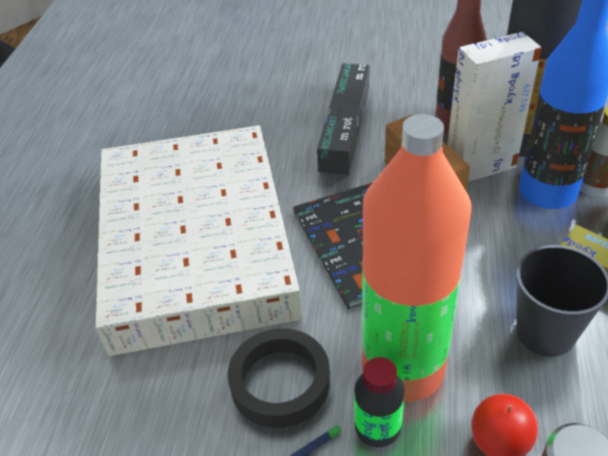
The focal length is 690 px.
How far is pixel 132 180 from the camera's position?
880 millimetres

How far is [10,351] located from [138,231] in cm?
18.8

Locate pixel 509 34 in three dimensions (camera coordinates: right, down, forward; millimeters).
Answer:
(260, -244, 862)

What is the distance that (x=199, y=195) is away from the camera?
854mm

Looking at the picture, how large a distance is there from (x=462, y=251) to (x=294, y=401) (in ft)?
0.764

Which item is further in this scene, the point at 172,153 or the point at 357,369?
the point at 172,153

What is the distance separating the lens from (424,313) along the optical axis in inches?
23.30

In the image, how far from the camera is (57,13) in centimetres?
131.8

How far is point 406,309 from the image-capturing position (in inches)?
23.18

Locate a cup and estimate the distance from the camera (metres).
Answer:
(558,290), 0.740 metres

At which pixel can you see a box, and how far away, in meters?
[492,102], 0.838 meters

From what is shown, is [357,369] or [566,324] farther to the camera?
[357,369]

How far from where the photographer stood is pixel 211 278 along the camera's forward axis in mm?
756

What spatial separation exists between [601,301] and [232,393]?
372 mm

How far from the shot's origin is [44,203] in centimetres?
93.8

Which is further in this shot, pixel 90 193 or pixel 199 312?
pixel 90 193

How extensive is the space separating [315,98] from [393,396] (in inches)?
23.17

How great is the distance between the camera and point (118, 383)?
73.0 centimetres

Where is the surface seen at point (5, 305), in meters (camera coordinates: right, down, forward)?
(-0.346, 0.090, 0.815)
